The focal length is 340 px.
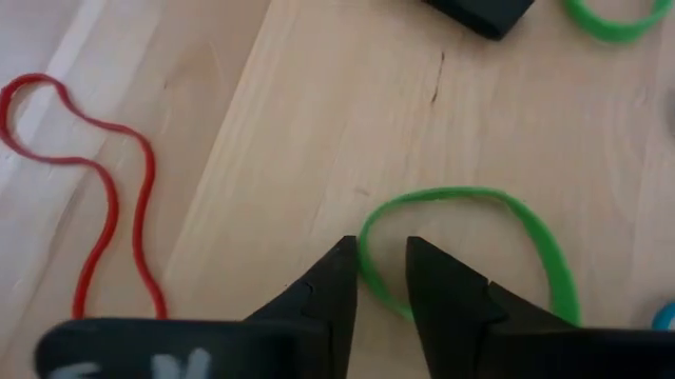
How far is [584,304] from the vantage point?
88 mm

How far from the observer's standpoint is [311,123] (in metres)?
0.11

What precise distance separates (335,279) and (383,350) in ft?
0.11

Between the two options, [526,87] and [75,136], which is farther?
[75,136]

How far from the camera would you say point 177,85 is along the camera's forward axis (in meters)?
0.12

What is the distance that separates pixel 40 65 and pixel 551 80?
0.618ft

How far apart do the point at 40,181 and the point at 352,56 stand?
0.400 ft

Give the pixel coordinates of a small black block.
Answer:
[480, 13]

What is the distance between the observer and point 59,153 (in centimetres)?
12.5

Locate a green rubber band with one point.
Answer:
(527, 227)

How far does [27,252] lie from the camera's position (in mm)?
118

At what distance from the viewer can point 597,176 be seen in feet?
0.31

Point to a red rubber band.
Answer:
[112,205]

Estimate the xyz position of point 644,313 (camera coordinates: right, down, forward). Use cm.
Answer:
(7.7, 3.0, 8.6)

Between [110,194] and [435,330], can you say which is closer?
[435,330]

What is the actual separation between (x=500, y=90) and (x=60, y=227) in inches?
6.05

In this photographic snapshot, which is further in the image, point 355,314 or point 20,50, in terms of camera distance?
point 20,50

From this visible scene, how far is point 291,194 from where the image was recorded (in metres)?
0.11

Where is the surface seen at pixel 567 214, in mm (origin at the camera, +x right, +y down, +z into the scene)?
(63, 6, 94)

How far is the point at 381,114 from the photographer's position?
0.11 metres
